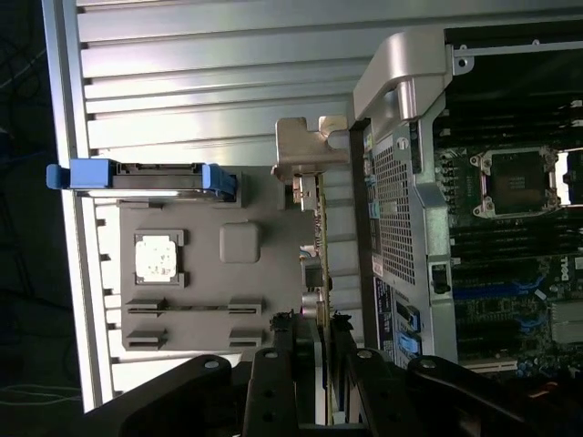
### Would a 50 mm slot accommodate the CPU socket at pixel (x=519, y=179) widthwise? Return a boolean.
false

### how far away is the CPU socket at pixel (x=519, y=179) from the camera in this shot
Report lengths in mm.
389 mm

